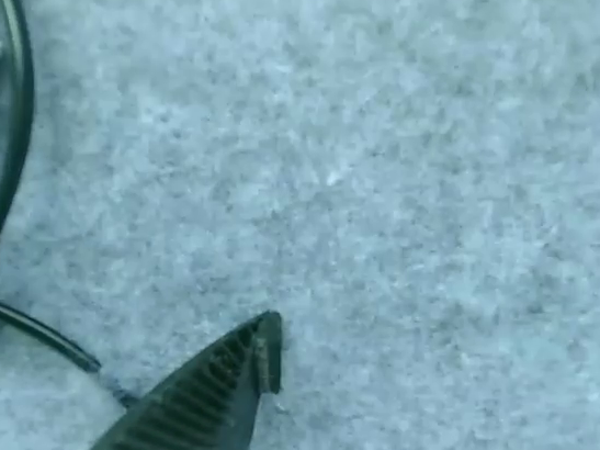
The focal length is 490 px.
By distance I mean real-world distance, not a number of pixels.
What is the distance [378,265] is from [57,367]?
8.1 centimetres

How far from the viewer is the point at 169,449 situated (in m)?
0.082

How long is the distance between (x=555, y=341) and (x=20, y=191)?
131 millimetres

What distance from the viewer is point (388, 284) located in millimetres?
118

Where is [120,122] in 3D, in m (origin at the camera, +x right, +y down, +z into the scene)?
(-0.040, -0.023, 0.112)

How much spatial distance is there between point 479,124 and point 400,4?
3.2cm

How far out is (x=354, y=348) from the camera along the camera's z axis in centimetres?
12.0

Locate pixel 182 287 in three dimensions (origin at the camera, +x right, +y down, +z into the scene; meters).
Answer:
(-0.028, 0.015, 0.118)

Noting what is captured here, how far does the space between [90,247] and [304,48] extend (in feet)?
0.218

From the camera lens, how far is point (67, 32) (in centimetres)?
10.9

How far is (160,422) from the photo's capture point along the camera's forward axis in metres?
0.087

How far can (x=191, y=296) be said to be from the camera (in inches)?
4.66

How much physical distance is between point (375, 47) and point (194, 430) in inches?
3.37

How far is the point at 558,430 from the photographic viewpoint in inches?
4.79

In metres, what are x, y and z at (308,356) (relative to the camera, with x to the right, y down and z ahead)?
(0.002, 0.032, 0.121)

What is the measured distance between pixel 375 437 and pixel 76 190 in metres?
0.093

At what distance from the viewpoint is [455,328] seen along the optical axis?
0.119 m

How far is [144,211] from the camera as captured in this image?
115mm
